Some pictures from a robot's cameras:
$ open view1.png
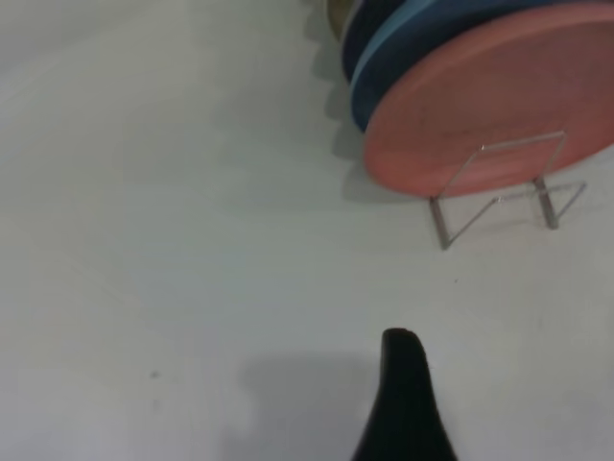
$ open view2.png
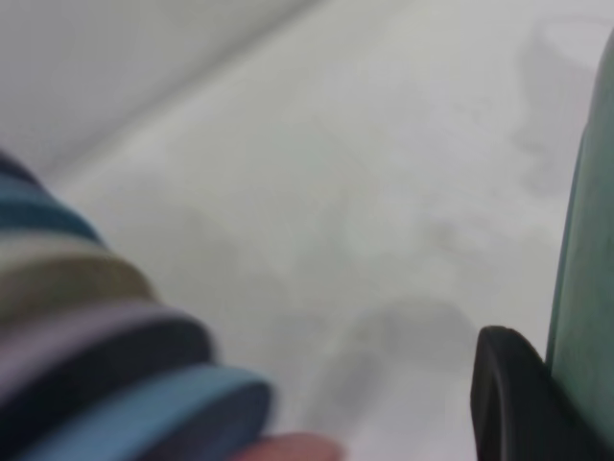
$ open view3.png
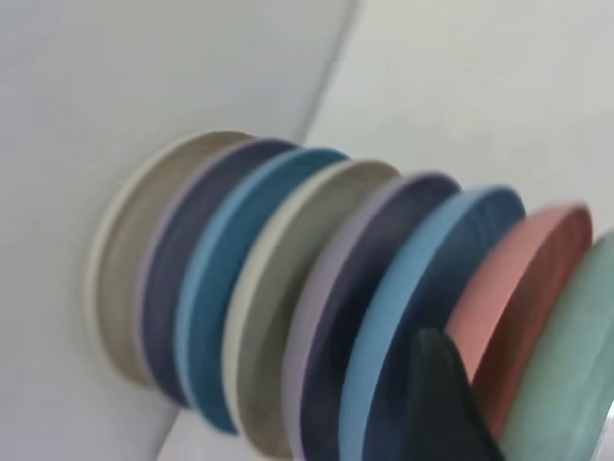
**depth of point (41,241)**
Approximately 36.6 cm

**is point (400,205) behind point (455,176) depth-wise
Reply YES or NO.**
NO

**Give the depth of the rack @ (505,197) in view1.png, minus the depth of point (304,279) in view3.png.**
13.3 cm

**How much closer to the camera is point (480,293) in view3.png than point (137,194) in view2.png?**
16.5 cm

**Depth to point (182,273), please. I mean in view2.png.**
Approximately 39.1 cm

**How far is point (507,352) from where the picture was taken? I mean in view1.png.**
Approximately 44.1 cm

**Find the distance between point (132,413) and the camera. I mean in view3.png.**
Approximately 47.3 cm

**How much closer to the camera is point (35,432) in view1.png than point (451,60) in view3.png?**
7.0 cm

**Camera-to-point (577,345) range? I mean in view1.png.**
Approximately 44.0 cm

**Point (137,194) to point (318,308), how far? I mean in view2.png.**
Approximately 15.1 cm

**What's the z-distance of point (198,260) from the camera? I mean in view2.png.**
Approximately 39.7 cm

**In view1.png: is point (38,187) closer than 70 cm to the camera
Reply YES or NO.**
YES

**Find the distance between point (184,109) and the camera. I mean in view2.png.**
Approximately 45.3 cm

